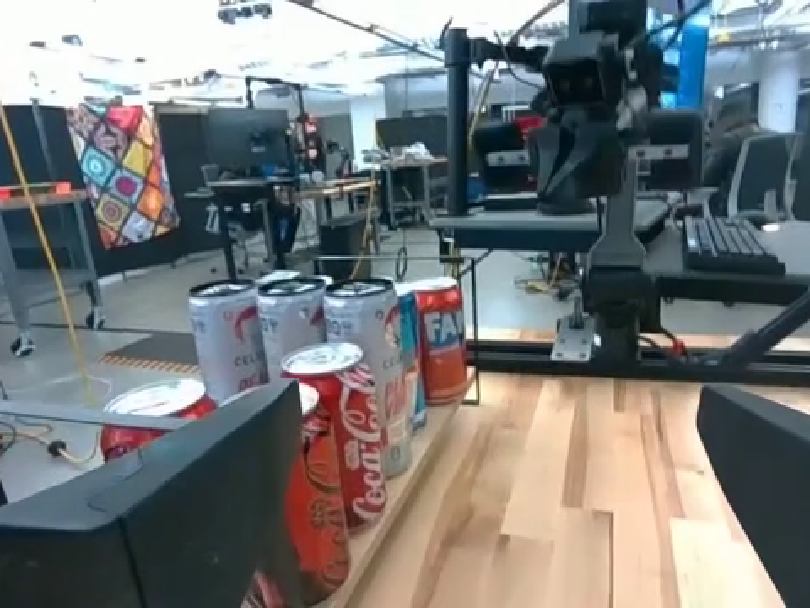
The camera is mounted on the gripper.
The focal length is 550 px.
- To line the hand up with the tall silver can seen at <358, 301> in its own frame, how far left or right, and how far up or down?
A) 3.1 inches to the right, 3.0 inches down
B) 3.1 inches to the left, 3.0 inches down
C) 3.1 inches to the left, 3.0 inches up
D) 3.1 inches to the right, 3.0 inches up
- B)
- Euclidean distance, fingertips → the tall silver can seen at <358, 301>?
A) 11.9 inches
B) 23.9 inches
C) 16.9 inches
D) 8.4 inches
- A)
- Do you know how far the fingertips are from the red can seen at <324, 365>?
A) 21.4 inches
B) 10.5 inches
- B)
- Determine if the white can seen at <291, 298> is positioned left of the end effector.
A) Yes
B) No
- A)
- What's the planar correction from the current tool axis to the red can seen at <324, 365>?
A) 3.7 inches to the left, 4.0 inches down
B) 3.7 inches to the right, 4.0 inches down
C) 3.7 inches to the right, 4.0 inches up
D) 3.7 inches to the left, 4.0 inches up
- A)
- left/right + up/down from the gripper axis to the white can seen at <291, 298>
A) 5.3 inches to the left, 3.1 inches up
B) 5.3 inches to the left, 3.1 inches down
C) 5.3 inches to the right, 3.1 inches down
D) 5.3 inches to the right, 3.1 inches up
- B)
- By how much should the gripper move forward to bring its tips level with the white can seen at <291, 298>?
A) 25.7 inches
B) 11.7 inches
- B)
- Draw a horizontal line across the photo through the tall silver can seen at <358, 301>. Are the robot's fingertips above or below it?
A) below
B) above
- A)
